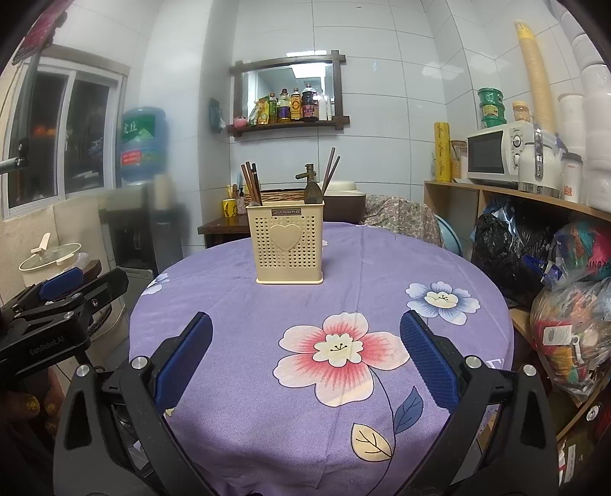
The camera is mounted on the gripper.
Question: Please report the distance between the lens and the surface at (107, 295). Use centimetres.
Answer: About 10.6 cm

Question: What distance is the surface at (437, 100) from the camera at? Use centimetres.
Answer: About 117.4 cm

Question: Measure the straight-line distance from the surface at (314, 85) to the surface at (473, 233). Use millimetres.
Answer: About 1260 mm

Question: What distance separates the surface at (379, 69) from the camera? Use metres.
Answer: About 1.165 m

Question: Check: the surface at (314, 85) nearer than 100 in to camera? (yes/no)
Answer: Yes

